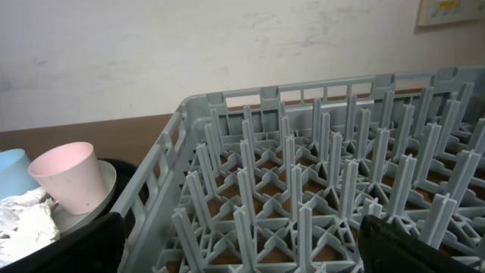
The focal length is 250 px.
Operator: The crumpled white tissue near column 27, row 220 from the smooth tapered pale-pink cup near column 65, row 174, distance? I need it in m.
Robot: 0.058 m
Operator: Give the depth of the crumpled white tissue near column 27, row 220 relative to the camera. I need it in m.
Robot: 0.269 m
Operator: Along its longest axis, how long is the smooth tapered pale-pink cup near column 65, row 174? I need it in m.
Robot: 0.100 m
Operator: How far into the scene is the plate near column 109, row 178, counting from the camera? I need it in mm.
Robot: 374 mm
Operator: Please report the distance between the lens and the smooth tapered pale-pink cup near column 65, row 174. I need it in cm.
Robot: 30.1 cm
